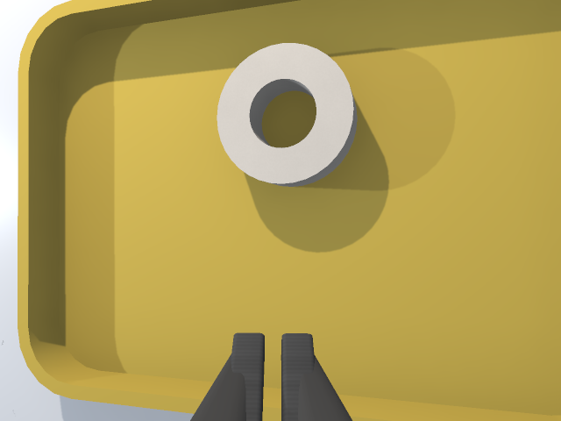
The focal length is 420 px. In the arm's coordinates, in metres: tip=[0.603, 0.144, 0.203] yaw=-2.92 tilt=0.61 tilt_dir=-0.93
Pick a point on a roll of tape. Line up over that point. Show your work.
Roll of tape: pixel (271, 82)
Where the gripper would land if it went straight down: (333, 280)
Gap right in the picture ≈ -0.027 m
Gap up in the picture ≈ 0.093 m
Picture right, in the arm's axes = (cos(yaw), sin(yaw)) = (cos(-2.92), sin(-2.92)) = (-0.976, -0.220)
Picture up, in the arm's axes = (-sin(yaw), cos(yaw)) = (0.220, -0.976)
Move = gap right * picture right + gap up * picture up = -0.027 * (-0.976, -0.220) + 0.093 * (0.220, -0.976) = (0.047, -0.085) m
New position = tip + move = (0.603, 0.144) + (0.047, -0.085) = (0.650, 0.059) m
Distance to move = sqrt(0.047^2 + (-0.085)^2) = 0.097 m
Already lined up (within 0.02 m)? 0.097 >= 0.02, so no
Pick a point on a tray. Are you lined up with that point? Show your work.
Tray: pixel (329, 258)
Where the gripper would land if it went straight down: (333, 280)
Gap right in the picture ≈ -0.002 m
Gap up in the picture ≈ 0.011 m
Picture right, in the arm's axes = (cos(yaw), sin(yaw)) = (cos(-2.92), sin(-2.92)) = (-0.976, -0.220)
Picture up, in the arm's axes = (-sin(yaw), cos(yaw)) = (0.220, -0.976)
Move = gap right * picture right + gap up * picture up = -0.002 * (-0.976, -0.220) + 0.011 * (0.220, -0.976) = (0.004, -0.010) m
New position = tip + move = (0.603, 0.144) + (0.004, -0.010) = (0.607, 0.134) m
Distance to move = sqrt(0.004^2 + (-0.010)^2) = 0.011 m
Lined up (within 0.02 m)? 0.011 < 0.02, so yes
